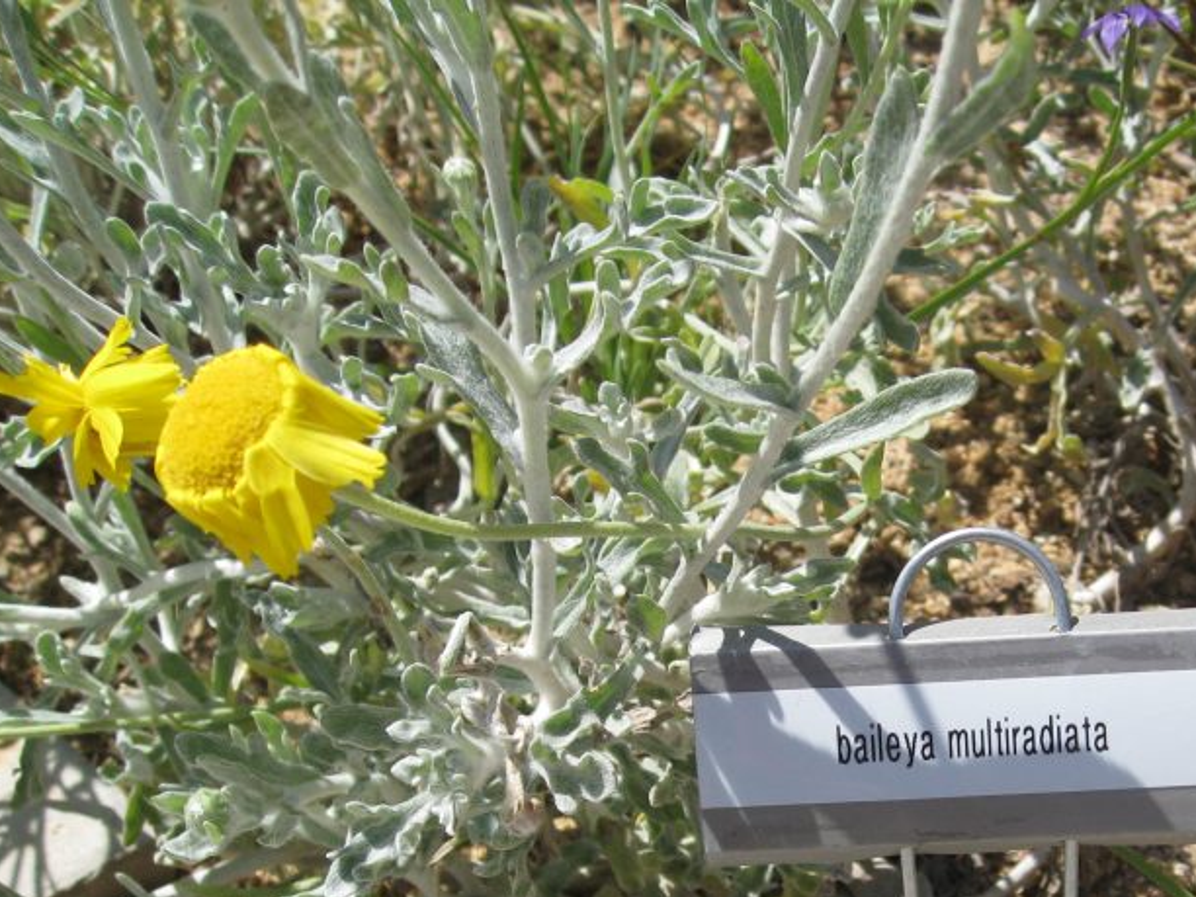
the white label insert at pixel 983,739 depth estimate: 0.41 m
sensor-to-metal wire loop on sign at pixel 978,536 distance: 0.42 m
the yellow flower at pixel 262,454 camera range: 0.37 m
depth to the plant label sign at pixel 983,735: 0.41 m
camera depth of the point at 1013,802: 0.41 m
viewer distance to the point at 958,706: 0.41 m
